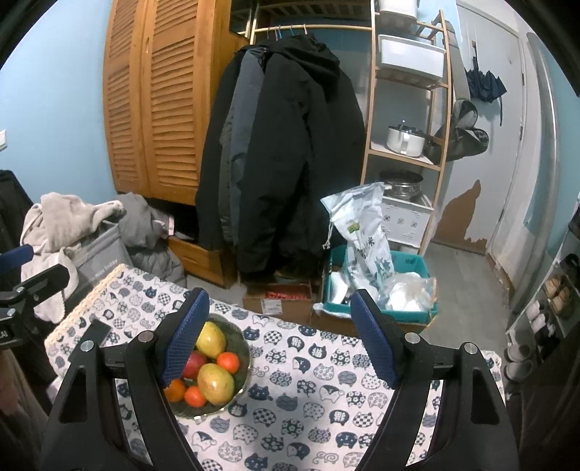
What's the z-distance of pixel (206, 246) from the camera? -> 30.7 in
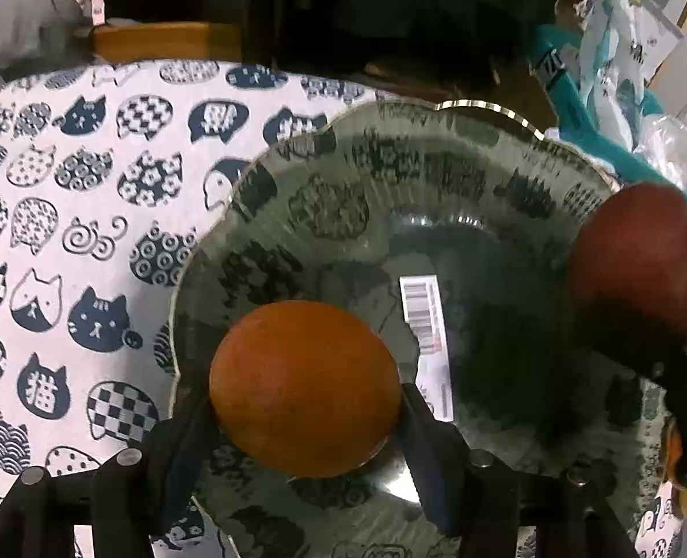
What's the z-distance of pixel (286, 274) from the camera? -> 7.0 in
